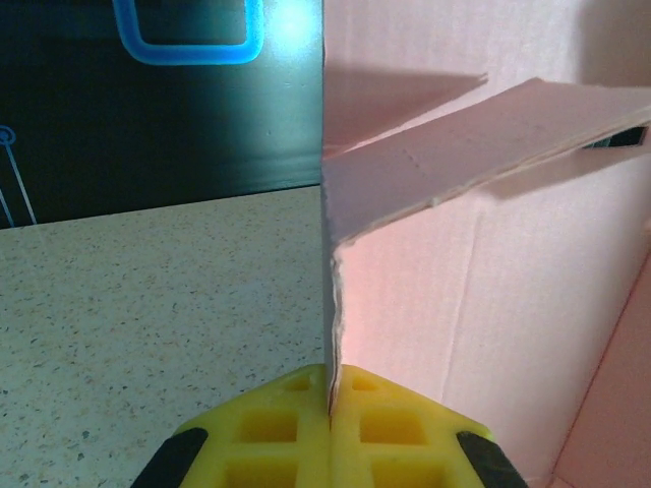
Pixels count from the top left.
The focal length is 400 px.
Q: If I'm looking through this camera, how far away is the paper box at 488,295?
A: ~0.110 meters
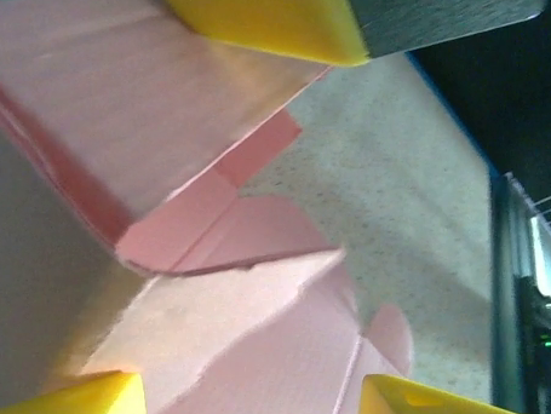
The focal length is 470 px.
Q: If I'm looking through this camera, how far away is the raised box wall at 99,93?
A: ~0.069 meters
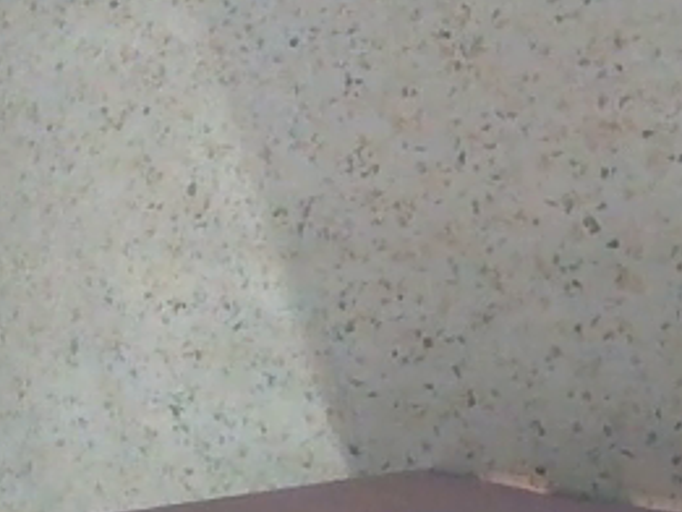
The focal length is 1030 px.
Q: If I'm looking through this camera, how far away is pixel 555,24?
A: ~0.255 meters
